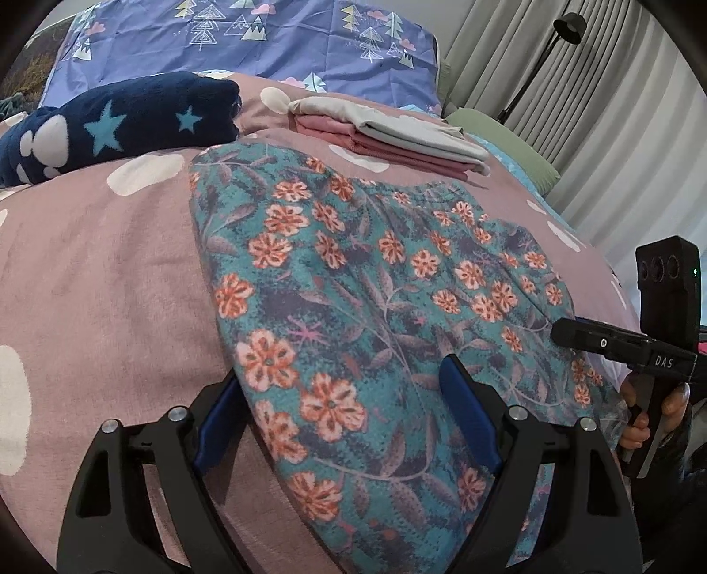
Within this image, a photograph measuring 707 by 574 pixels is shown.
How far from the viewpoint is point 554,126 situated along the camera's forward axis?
2.416ft

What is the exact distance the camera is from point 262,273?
0.10m

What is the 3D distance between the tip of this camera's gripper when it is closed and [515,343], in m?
0.10

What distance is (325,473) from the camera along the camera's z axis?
0.220ft

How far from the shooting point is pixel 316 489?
2.54 inches

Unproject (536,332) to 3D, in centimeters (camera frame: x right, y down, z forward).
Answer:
(12.1, 2.9, 14.4)

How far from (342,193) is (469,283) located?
93mm

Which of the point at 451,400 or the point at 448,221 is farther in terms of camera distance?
the point at 448,221

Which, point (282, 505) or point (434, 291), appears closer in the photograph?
point (282, 505)

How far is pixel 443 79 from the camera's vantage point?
965 mm

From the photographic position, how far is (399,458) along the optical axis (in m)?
0.07

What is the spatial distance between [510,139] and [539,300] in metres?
1.02

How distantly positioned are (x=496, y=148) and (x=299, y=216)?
3.000ft

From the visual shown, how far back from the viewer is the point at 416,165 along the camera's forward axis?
0.29 m

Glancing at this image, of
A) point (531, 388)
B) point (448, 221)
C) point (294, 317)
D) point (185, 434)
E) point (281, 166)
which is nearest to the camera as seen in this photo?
point (185, 434)

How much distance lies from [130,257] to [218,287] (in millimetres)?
66

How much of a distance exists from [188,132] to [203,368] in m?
0.22

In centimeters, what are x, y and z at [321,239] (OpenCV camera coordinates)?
(-1.3, -2.2, 12.3)

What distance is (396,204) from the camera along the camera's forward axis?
0.18 metres

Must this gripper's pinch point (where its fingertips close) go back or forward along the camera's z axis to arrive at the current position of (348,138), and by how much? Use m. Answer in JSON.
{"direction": "forward", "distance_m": 0.125}

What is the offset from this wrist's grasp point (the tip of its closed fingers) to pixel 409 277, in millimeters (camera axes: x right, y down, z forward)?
(32, -40, 13)

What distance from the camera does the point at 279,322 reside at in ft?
0.29

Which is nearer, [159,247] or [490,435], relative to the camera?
[490,435]

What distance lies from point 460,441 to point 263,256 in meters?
0.11

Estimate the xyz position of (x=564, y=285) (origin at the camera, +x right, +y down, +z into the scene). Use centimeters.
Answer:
(16.5, -0.1, 16.1)

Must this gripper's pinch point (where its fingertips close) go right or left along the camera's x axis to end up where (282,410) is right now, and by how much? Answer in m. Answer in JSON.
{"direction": "left", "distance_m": 0.020}

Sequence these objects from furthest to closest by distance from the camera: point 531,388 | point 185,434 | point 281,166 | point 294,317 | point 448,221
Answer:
point 448,221, point 281,166, point 531,388, point 294,317, point 185,434
